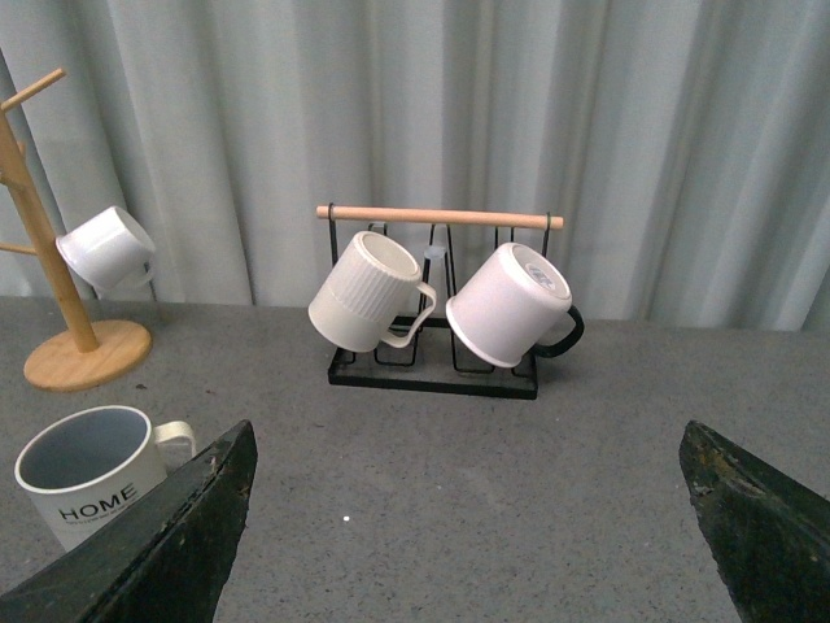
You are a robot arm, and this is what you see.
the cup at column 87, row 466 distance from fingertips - 390mm
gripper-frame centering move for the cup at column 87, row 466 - 254mm to the left, 219mm down
